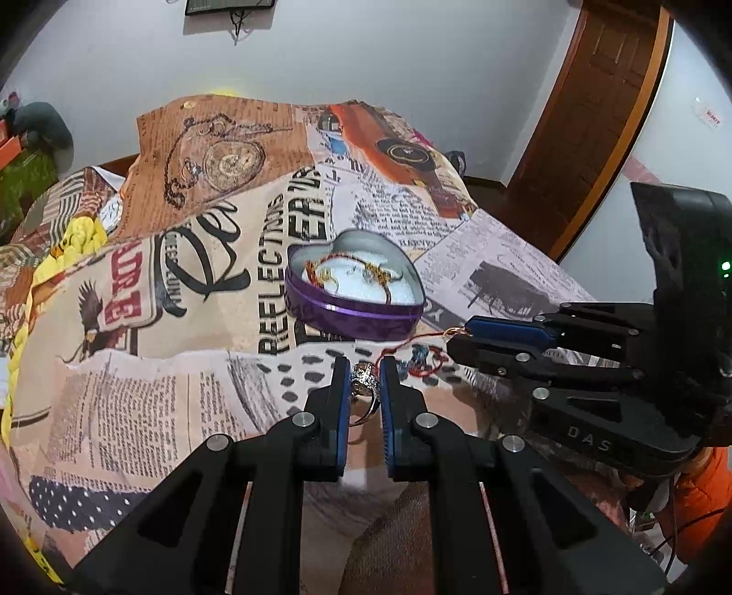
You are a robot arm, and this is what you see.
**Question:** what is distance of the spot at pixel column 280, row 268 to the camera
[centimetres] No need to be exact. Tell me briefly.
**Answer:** I'd say 24 centimetres.

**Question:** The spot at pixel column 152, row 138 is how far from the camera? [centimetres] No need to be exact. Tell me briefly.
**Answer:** Looks like 39 centimetres.

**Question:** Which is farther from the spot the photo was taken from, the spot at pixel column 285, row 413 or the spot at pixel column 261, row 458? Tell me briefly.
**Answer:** The spot at pixel column 285, row 413 is further.

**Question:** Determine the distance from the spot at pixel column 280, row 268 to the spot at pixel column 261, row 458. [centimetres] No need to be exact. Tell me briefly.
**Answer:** That's roughly 20 centimetres.

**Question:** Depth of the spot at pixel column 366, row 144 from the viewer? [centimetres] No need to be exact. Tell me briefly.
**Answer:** That's 64 centimetres.

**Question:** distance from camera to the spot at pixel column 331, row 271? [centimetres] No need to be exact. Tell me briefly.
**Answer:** The camera is 21 centimetres from the spot at pixel column 331, row 271.

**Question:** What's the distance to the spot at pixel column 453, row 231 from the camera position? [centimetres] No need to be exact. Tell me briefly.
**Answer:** I'd estimate 34 centimetres.

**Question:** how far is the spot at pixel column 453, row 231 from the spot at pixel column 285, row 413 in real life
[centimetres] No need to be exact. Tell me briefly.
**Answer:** roughly 29 centimetres

